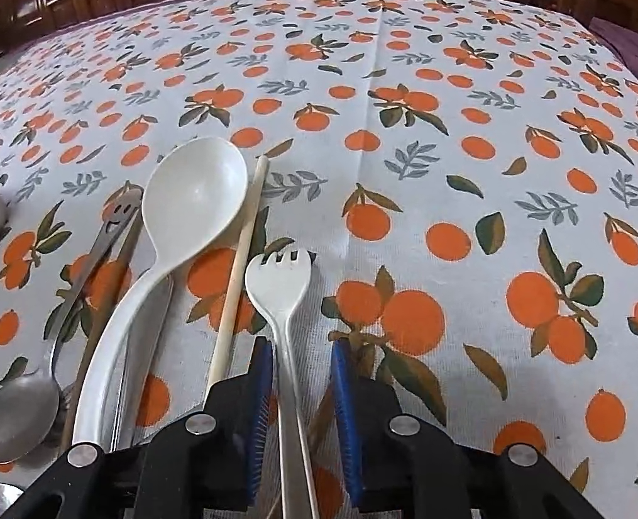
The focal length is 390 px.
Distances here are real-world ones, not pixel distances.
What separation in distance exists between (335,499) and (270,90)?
0.256 meters

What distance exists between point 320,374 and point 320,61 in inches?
10.09

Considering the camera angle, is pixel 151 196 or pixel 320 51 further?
pixel 320 51

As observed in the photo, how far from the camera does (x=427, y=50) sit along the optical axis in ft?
0.976

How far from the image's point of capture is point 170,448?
0.068 meters

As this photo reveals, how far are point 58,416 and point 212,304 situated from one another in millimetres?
85

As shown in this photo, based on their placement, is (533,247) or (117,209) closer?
(533,247)

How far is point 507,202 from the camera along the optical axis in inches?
7.07

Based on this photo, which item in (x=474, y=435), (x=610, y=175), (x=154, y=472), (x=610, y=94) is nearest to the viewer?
(x=154, y=472)

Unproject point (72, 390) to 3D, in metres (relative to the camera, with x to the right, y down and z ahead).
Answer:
(-0.103, 0.056, 0.133)

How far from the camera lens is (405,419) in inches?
3.18

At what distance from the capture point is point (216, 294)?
159mm

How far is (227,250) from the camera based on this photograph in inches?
6.79

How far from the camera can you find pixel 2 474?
0.106 metres

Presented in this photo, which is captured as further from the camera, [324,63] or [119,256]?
[324,63]

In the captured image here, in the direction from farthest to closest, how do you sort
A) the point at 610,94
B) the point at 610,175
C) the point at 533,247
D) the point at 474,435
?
the point at 610,94, the point at 610,175, the point at 533,247, the point at 474,435

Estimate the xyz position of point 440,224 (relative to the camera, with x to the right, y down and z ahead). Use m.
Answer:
(0.056, -0.016, 0.174)

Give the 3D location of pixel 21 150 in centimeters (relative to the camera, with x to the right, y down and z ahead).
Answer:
(-26.8, -9.8, 26.4)

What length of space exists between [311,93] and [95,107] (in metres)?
0.200

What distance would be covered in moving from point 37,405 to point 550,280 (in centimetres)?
23.2

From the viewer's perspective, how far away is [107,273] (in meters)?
0.170

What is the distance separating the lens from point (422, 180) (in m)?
0.193

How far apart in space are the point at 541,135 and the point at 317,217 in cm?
16.2
